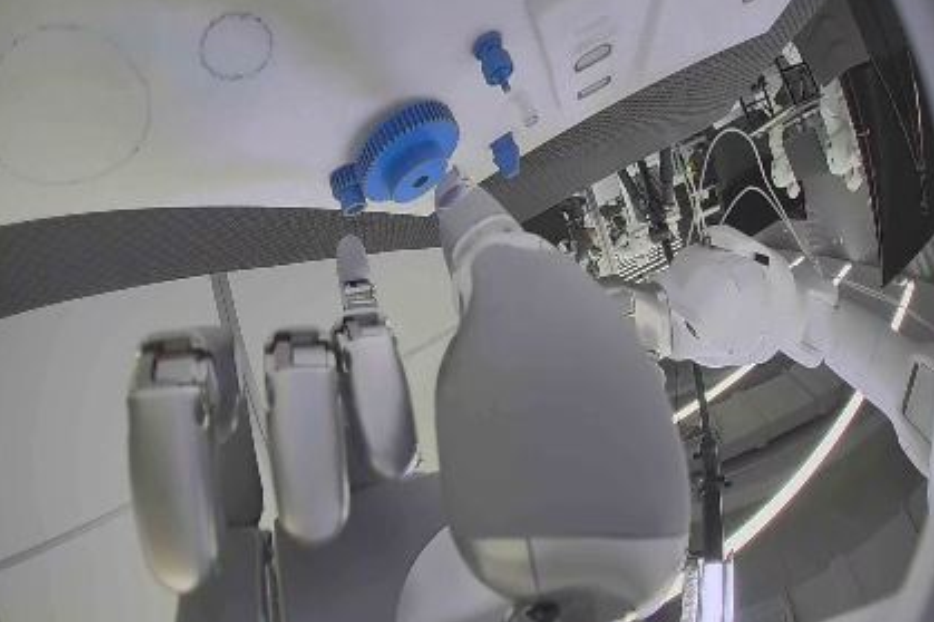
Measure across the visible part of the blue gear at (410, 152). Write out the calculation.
Physical size ≈ 6.0 cm
Edges: (362, 185), (456, 122)
Apparent size = √((456 - 362)² + (185 - 122)²) = 113 px
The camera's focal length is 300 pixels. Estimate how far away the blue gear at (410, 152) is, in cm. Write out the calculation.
Depth = focal length × physical size / apparent size = 300 × 6.0 / 113 = 15.9 cm
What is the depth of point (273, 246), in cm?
24.1
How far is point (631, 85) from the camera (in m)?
0.187
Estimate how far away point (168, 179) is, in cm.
10.4
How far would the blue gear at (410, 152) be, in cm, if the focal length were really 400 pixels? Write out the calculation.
Depth = focal length × physical size / apparent size = 400 × 6.0 / 113 = 21.2 cm
